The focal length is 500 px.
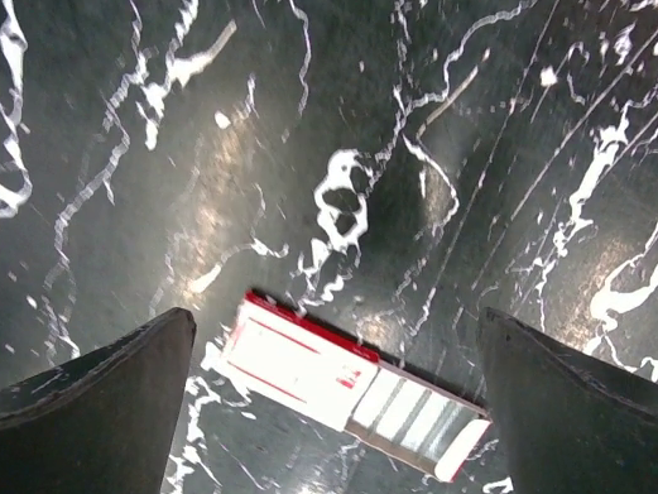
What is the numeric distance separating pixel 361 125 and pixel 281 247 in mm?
64

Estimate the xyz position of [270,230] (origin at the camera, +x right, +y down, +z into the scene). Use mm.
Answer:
(-26, -7, 225)

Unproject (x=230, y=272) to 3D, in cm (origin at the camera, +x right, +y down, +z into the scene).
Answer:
(-4.6, 1.2, 23.1)

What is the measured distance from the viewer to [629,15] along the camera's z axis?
190 millimetres

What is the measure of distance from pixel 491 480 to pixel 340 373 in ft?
0.318

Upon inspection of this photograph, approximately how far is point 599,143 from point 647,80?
2.9 cm

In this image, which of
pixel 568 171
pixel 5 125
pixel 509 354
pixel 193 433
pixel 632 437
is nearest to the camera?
pixel 632 437

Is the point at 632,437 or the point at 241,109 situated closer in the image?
the point at 632,437

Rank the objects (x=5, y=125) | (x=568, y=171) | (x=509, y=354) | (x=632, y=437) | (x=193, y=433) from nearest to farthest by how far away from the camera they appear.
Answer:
(x=632, y=437)
(x=509, y=354)
(x=568, y=171)
(x=5, y=125)
(x=193, y=433)

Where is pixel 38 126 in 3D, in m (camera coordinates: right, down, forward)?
(-0.131, -0.054, 0.227)

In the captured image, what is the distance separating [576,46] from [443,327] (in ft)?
0.423

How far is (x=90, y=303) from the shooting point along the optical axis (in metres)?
0.243

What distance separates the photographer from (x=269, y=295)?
231 millimetres

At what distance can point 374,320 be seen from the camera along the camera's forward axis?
22.8cm

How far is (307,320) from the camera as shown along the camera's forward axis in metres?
0.231

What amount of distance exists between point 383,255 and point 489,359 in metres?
0.091

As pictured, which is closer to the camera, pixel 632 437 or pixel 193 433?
pixel 632 437

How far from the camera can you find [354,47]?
20.4 centimetres

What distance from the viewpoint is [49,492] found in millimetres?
76

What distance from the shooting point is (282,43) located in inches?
8.16

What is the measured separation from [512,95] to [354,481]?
197mm

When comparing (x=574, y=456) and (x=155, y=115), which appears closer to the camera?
(x=574, y=456)

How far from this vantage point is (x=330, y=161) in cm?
21.5
